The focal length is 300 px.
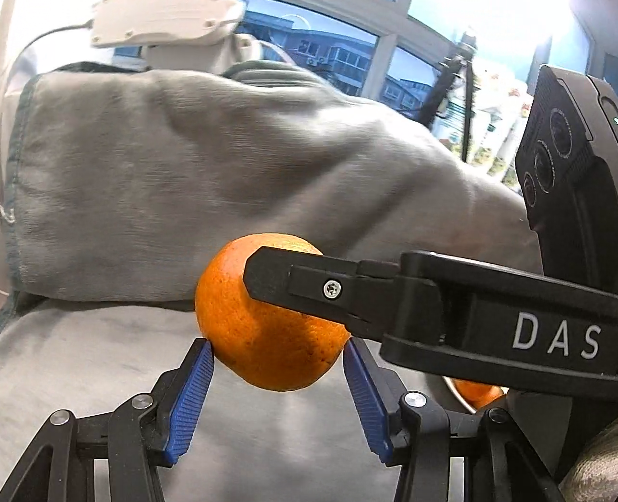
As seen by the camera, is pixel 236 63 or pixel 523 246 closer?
pixel 236 63

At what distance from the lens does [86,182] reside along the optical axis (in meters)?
0.165

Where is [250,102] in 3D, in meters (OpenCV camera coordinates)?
(-0.036, -0.097, 0.171)

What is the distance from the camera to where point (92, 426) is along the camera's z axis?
2.20 inches

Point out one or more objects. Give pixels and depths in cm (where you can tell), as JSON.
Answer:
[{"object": "grey plush blanket", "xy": [189, 179], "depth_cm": 19.8}, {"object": "orange", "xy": [266, 318], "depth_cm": 10.8}, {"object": "window", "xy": [333, 45]}]

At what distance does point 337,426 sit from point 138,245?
0.215 m

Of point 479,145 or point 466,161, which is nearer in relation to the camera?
point 466,161

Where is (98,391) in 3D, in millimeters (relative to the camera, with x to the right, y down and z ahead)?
(-150, 101, 154)

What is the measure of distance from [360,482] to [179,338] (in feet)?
0.618

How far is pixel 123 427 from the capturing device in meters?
0.054

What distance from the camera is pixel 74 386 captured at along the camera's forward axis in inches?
5.77

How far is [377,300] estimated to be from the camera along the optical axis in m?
0.067

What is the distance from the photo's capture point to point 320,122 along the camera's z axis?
0.205m

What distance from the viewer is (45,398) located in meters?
0.126

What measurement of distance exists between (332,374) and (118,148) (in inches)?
10.00

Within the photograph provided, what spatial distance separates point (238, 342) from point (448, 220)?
0.256 m

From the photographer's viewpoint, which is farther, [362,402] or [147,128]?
[147,128]

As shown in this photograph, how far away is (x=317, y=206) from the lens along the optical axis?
0.745 ft
